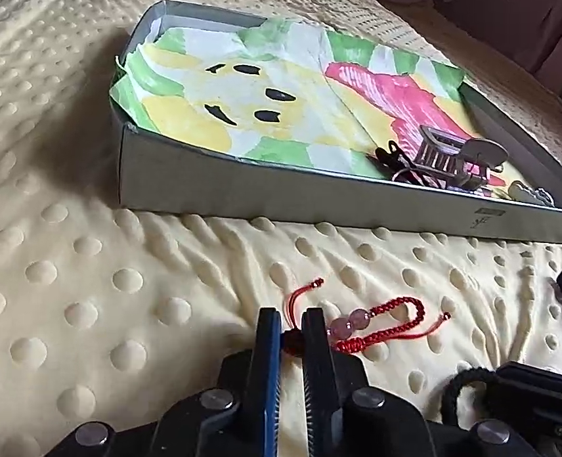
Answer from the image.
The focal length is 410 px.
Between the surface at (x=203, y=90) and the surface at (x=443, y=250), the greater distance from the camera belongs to the surface at (x=203, y=90).
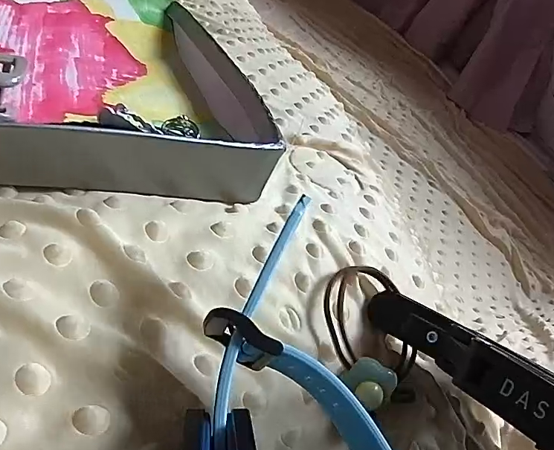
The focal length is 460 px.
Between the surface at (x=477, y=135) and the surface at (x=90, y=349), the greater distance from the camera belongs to the surface at (x=477, y=135).
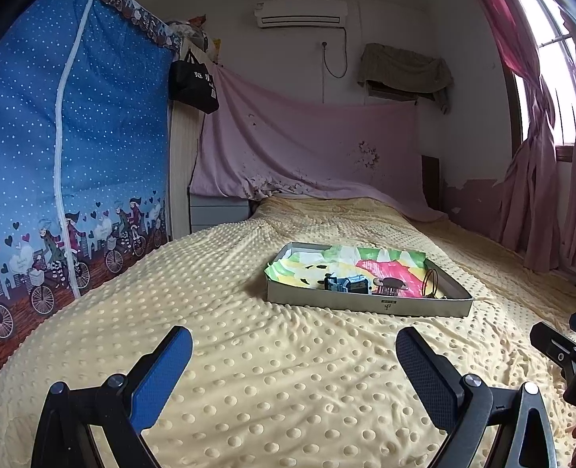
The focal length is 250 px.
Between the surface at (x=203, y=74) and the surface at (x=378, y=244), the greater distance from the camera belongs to the surface at (x=203, y=74).
